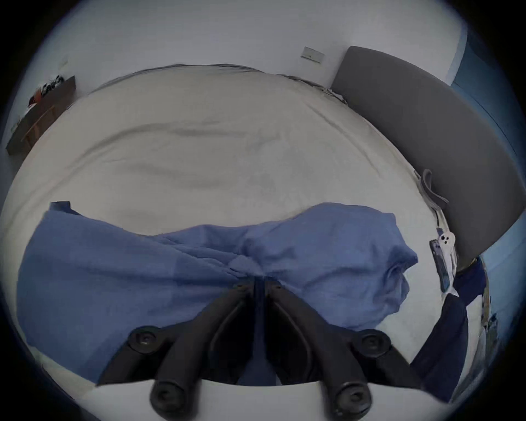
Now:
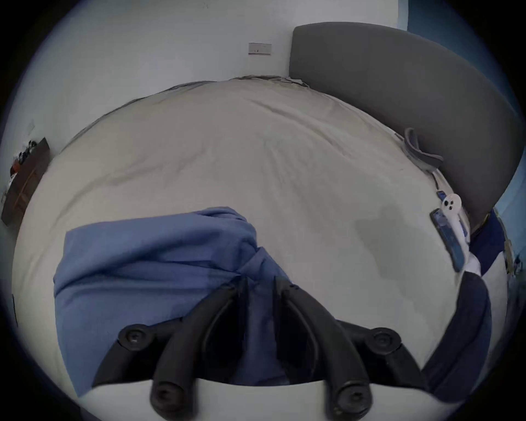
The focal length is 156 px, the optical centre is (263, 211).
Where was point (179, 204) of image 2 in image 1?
[268, 173]
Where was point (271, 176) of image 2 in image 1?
[337, 176]
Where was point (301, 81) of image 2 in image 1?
[341, 97]
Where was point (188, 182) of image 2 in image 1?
[273, 157]
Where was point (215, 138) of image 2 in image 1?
[286, 127]
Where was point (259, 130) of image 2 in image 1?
[320, 134]
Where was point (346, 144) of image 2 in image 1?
[381, 169]
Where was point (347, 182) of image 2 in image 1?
[382, 198]
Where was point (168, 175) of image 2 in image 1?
[250, 144]
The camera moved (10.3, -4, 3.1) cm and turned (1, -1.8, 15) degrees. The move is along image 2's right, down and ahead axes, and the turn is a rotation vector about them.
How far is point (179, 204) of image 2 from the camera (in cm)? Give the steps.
Match in image 1: (268, 173)
Lens distortion: too large to triangulate
Estimated depth ≈ 17.3 cm
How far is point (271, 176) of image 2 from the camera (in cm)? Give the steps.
Match in image 1: (337, 176)
Lens distortion: too large to triangulate
Estimated depth ≈ 21.0 cm
